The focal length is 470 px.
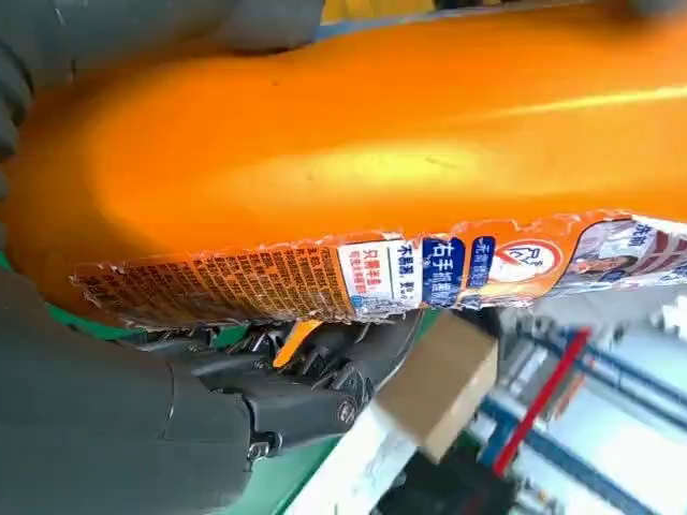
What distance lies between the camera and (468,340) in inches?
33.90

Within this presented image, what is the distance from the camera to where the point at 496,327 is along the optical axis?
88.6 cm

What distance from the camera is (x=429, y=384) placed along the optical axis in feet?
2.767

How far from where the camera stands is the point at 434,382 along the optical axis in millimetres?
842
